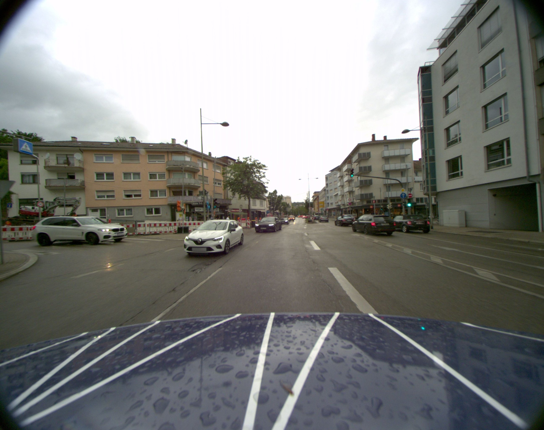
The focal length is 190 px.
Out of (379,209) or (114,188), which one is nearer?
(114,188)

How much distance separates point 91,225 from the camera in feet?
40.6

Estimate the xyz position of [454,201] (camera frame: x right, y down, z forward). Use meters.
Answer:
(16.65, -1.48, 17.55)

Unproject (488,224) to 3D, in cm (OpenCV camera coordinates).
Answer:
(1637, 57, 1452)

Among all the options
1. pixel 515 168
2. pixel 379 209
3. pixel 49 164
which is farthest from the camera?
pixel 379 209

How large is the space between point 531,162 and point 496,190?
11.0ft

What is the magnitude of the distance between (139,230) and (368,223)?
821 inches

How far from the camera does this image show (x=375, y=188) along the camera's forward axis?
3985cm

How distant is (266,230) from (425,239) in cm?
1143

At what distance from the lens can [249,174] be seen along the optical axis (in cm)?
3133

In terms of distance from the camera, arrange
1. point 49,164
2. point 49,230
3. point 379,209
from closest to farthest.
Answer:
point 49,230 < point 49,164 < point 379,209

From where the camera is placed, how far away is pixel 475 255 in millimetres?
7125

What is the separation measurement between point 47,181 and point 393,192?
190ft

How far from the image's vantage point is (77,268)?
21.7 feet

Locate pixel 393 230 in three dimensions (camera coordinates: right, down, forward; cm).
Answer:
(758, 86, 1200)

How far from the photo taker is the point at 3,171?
87.8 feet

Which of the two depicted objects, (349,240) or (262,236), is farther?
(262,236)

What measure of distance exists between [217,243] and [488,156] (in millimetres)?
20334

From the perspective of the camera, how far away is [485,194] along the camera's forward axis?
577 inches

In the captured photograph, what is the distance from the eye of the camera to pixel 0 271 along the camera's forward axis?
6.24 metres

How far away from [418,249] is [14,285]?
13711mm

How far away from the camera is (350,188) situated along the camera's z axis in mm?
47451

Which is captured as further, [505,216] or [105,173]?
[105,173]
